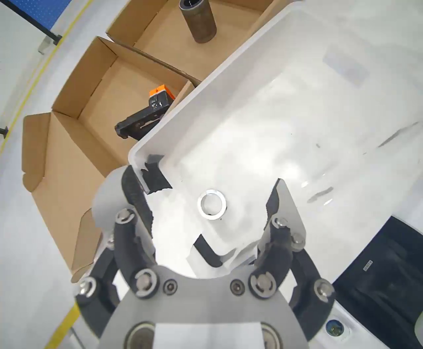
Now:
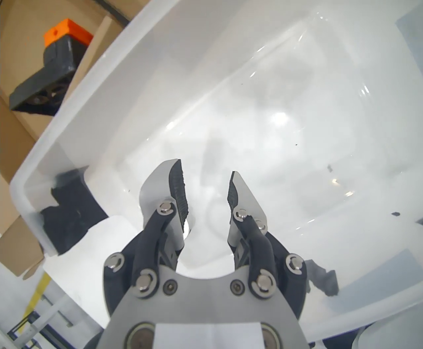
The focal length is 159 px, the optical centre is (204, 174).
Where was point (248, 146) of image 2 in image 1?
[260, 141]
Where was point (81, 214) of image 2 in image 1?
[159, 179]
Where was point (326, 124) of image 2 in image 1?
[305, 121]
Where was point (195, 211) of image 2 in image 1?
[229, 191]
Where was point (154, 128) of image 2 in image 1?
[201, 139]
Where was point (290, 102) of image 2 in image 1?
[280, 114]
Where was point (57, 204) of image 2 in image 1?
[147, 170]
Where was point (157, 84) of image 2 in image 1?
[209, 107]
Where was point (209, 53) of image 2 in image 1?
[232, 95]
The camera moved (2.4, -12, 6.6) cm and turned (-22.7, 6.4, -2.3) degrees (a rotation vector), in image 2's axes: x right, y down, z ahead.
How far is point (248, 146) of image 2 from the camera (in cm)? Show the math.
Match in image 1: (260, 141)
Lens distortion: small
With the camera's turn undone = (260, 141) rotated by (22.7, -6.4, 2.3) degrees = (251, 70)
Parallax in y = 70 - 146 = -76 px
Pixels from centre = 70 - 174 = -104 px
Depth = (focal length * move down - pixels from centre * move ahead) / parallax = (159 * (-12) - (-104) * 6.6) / (-76) = (-1908 - (-686.4)) / (-76) = -1221.6 / (-76) = 16.1 cm
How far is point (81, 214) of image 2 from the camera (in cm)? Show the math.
Match in image 1: (159, 179)
Lens distortion: too large to triangulate
Estimated depth ≈ 14.1 cm
